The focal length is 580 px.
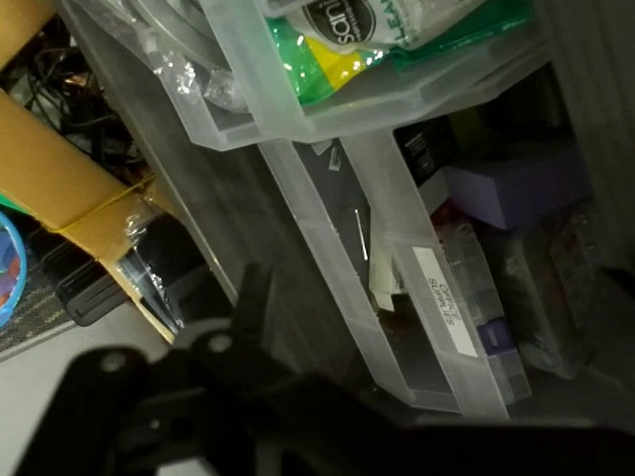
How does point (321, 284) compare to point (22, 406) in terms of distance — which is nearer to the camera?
point (321, 284)

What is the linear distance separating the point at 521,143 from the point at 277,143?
184 millimetres

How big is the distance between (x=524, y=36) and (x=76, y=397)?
0.287 m

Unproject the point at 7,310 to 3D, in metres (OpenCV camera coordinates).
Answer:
(-0.654, 0.154, 1.242)

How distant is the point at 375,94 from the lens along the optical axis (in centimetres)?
28.7

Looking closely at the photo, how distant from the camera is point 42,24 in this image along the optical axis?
641 mm

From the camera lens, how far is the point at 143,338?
1.742m

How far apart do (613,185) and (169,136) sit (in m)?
0.367

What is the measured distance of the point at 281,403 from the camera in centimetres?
9.0

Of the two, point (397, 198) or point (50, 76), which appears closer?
point (397, 198)

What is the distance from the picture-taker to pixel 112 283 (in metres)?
1.141

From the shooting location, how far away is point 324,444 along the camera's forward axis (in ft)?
0.270

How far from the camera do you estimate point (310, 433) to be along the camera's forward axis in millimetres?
84

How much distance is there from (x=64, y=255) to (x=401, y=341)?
0.910m

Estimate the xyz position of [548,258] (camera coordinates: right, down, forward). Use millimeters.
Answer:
(171, 15, 424)

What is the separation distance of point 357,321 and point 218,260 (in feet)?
0.454

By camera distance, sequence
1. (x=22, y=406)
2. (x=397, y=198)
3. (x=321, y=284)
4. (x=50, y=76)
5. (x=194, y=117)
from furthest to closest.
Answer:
(x=22, y=406), (x=50, y=76), (x=321, y=284), (x=194, y=117), (x=397, y=198)

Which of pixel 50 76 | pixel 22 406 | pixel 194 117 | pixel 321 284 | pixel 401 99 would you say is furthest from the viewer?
pixel 22 406

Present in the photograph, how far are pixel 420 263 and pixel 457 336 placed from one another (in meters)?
0.065

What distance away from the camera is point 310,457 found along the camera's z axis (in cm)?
8.6

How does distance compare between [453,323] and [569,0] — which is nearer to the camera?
[569,0]

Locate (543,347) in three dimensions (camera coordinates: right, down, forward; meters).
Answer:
(0.174, 0.084, 0.442)

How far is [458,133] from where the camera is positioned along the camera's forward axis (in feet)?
1.361
